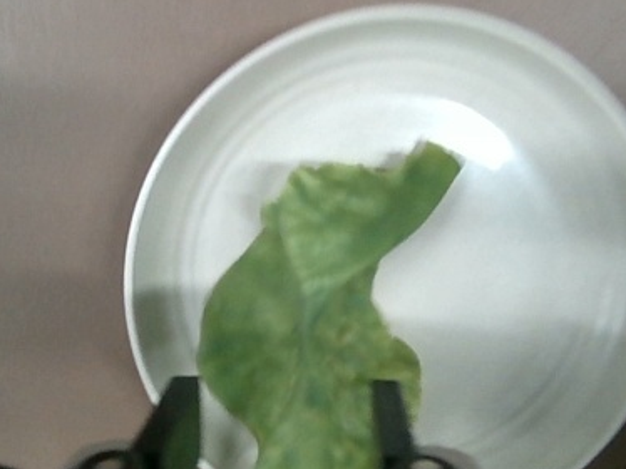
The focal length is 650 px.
What distance is there between point (561, 143) and the leaf @ (312, 340)? Give it in cm. Digits only.
11.9
Of the plate @ (536, 283) and the leaf @ (312, 340), which has the smaller depth?
leaf
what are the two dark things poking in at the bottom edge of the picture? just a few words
gripper fingers
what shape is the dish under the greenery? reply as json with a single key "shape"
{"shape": "round"}
What's the straight distance from the plate @ (536, 283) over to point (228, 369)? Give it in cm. Digits only.
12.3
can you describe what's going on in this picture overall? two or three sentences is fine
a green leaf that looks like lettuce is lying on a shiny white plate, which sits on a plain pinkish-brown surface. the dark tips of a gripper poke in at the bottom, on either side of the lower part of the leaf.
